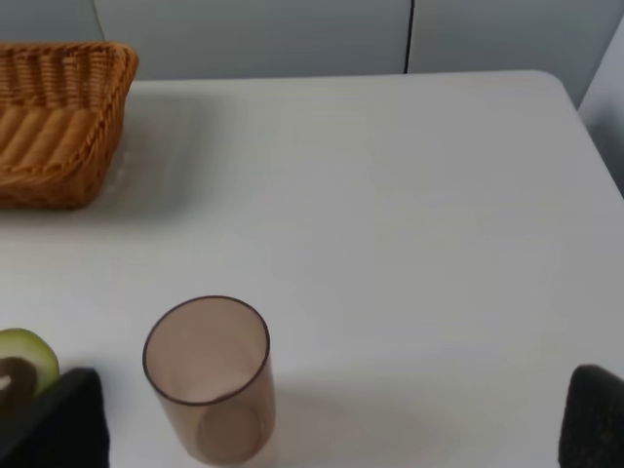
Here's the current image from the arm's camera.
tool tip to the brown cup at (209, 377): 302 mm
